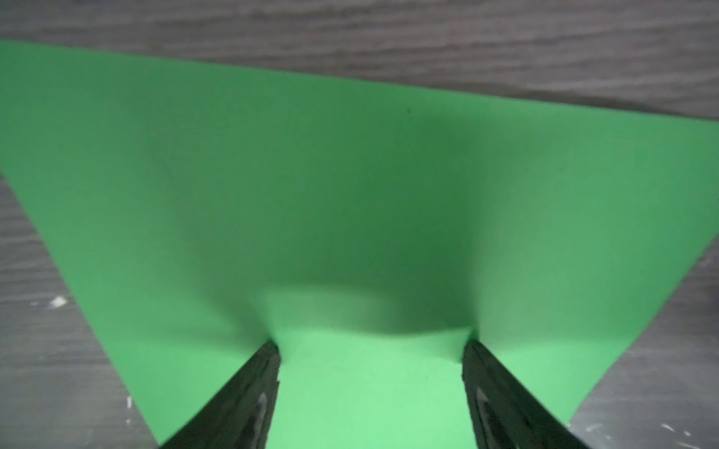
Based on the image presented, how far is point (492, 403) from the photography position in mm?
73

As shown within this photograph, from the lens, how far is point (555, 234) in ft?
0.217

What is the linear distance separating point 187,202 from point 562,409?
152mm

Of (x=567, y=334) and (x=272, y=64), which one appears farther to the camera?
(x=567, y=334)

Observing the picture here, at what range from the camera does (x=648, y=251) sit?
0.068 metres

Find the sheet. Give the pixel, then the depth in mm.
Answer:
[351,175], 60 mm

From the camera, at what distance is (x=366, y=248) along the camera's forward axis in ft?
0.226

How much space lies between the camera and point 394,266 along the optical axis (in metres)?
0.072

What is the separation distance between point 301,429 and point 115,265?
9.3 cm

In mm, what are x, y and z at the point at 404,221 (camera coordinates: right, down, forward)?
(10, 1, 65)

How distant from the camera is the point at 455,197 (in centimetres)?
6.2

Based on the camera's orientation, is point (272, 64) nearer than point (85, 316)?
Yes

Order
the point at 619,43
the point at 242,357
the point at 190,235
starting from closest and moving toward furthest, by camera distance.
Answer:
the point at 619,43
the point at 190,235
the point at 242,357

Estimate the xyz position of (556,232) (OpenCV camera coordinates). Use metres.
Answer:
(0.050, 0.004, 0.066)

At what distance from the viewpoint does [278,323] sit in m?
0.082

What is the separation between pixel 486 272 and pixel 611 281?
0.037m

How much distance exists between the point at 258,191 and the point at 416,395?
0.306ft

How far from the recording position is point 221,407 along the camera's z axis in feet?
0.209
